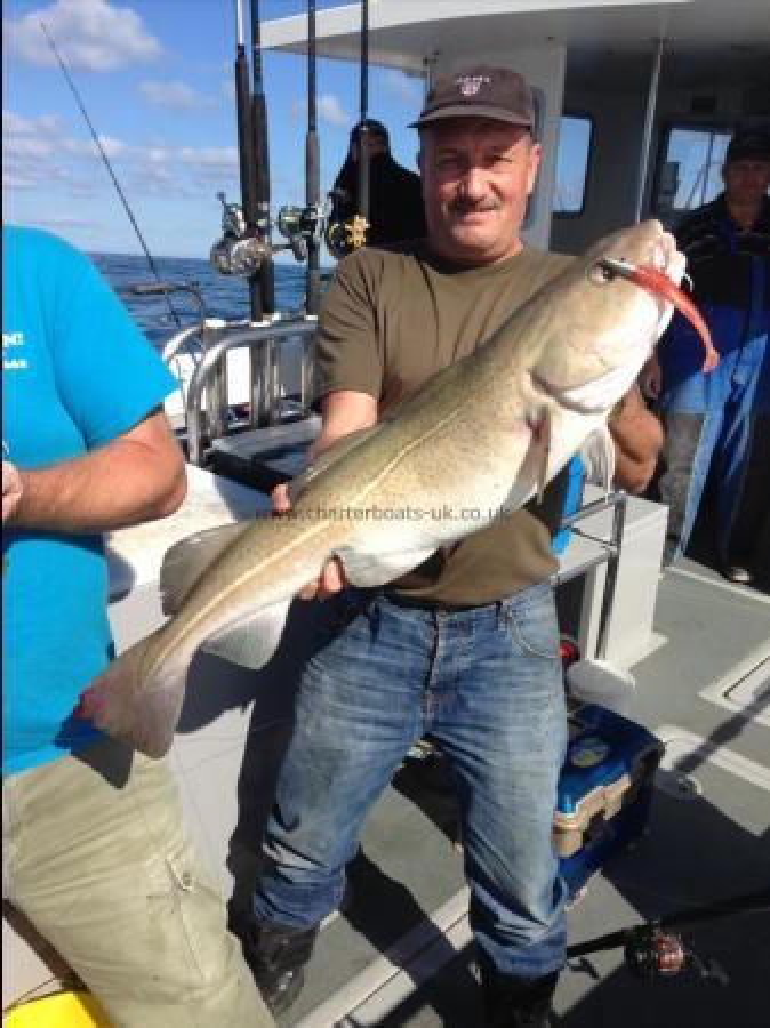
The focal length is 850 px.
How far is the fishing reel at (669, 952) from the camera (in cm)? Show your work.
Opposite edges: (624, 955), (720, 966)
Actual size ~ 27.8 cm
Size in pixels = sqrt((720 - 624)**2 + (966 - 955)**2) = 97 px
Distance = focal length * actual size / size in pixels = 850 * 27.8 / 97 = 243.6 cm
